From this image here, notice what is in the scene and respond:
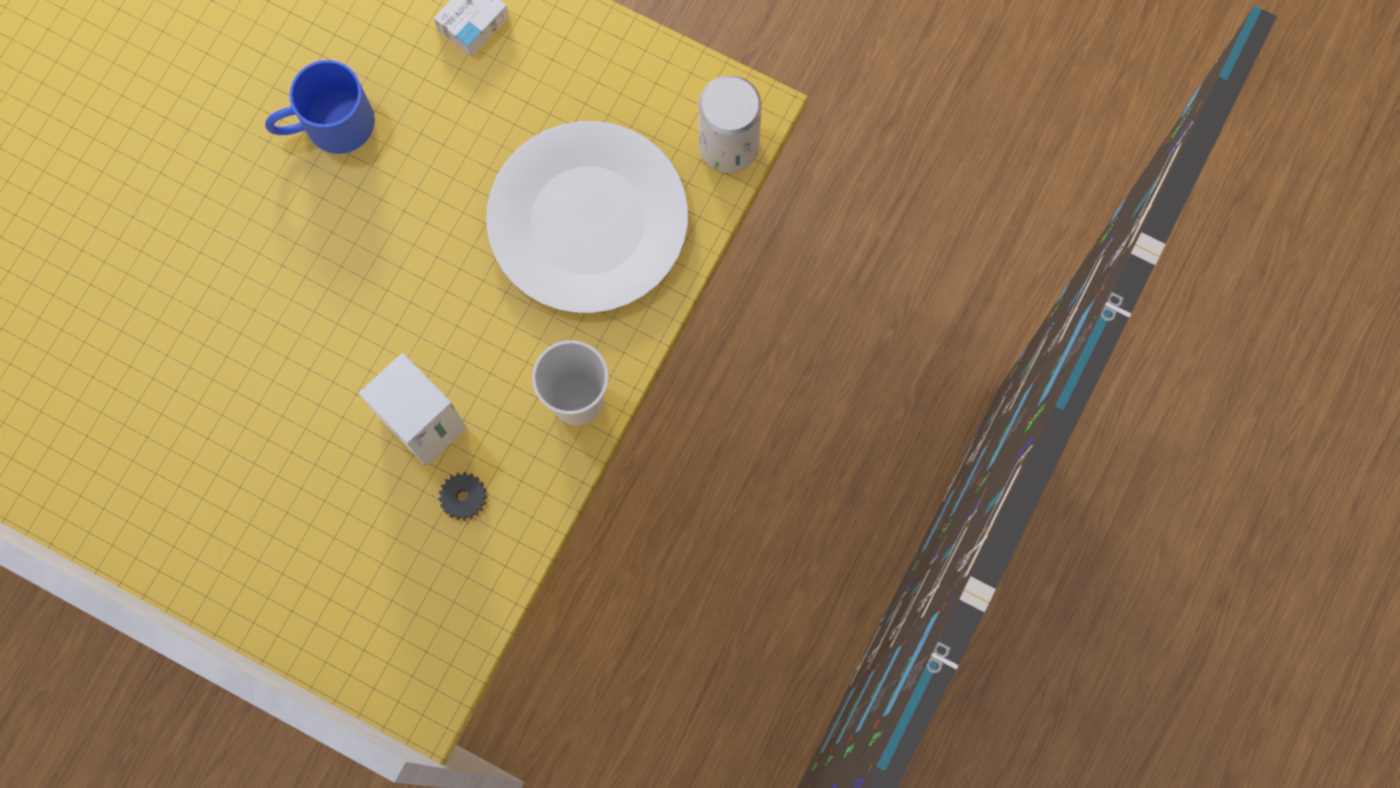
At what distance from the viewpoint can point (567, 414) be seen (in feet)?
5.90

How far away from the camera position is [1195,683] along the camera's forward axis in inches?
100.98

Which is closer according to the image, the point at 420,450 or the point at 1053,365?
the point at 1053,365

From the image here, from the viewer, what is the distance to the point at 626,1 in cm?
281.3

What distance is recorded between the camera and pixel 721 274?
2.71 metres

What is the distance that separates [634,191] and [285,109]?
382mm

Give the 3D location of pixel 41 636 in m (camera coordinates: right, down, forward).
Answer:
(-0.952, 0.350, 2.593)

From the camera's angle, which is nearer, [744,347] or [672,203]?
[672,203]

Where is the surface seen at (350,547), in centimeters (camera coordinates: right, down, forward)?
(-36.5, 16.0, 187.3)

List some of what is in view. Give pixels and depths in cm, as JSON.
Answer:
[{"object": "cup", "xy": [571, 381], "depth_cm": 190.7}, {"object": "plate", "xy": [587, 216], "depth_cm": 195.0}]

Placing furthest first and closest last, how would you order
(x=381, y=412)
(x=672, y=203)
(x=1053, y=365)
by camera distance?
(x=672, y=203), (x=381, y=412), (x=1053, y=365)

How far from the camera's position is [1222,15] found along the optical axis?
280.0 cm

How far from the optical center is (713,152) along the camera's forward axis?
6.270 feet

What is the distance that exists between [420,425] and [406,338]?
175mm

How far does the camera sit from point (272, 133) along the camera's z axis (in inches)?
76.37

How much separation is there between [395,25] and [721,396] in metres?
0.86

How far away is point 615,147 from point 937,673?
33.83 inches

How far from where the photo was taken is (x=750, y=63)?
9.145 ft
